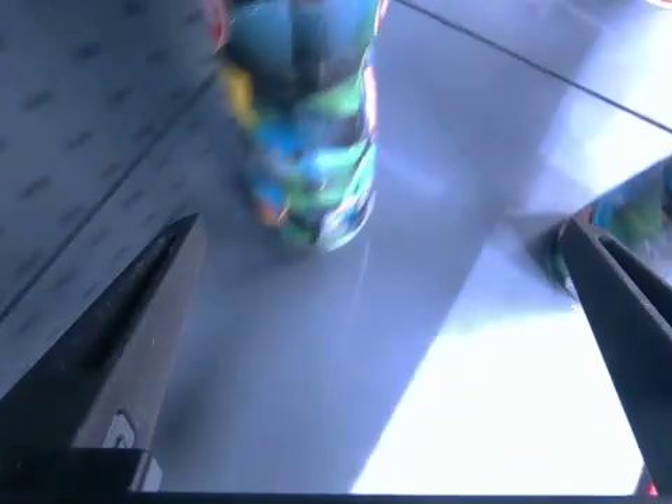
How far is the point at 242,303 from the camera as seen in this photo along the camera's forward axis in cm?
26.0

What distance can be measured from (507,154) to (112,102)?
0.731 feet

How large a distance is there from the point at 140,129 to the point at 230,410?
0.146 metres

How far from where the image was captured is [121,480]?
62mm

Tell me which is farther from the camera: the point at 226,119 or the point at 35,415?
the point at 226,119

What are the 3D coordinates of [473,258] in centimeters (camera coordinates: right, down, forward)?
(8.1, 0.4, 26.8)

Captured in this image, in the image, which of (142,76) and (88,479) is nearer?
(88,479)

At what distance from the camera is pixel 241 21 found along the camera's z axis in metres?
0.121

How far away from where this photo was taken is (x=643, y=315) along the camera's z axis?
8.7 centimetres

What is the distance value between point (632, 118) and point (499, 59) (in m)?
0.095

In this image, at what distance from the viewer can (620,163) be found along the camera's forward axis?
287 millimetres

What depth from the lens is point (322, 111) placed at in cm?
15.0

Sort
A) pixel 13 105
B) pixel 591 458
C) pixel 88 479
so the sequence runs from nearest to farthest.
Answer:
1. pixel 88 479
2. pixel 13 105
3. pixel 591 458

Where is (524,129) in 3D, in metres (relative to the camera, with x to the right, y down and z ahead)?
(0.122, -0.079, 0.296)

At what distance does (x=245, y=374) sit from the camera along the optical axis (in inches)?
9.71

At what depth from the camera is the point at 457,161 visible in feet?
0.947

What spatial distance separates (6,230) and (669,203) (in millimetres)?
252

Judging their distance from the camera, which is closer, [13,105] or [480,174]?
[13,105]

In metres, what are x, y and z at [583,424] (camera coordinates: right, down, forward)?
(0.130, 0.091, 0.236)

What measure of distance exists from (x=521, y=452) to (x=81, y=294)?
0.241 meters

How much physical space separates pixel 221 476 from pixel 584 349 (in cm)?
20.4

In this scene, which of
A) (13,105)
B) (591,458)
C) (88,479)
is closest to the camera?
(88,479)

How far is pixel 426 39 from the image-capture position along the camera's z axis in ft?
1.049
